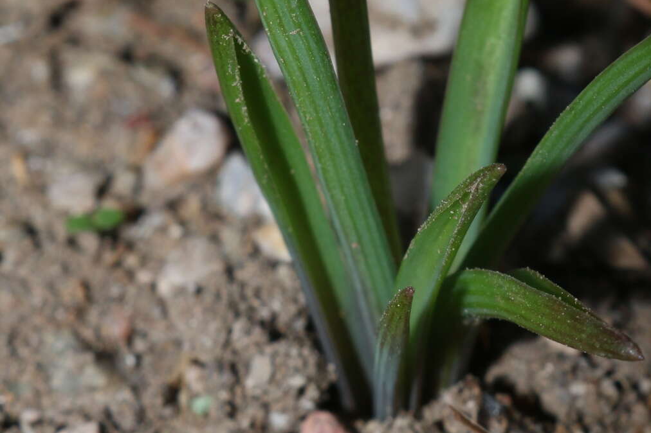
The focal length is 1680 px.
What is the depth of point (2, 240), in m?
0.24
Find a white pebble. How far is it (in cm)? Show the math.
Position in the image: (186, 150)
Opposite edges: (145, 188), (220, 121)
Apparent size = sqrt((220 - 145)^2 + (188 - 121)^2) = 101 px
True size: about 1.5 cm
Depth = focal length * true size / apparent size = 1680 * 1.5 / 101 = 25.0 cm
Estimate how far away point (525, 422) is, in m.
0.23
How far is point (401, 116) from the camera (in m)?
0.25
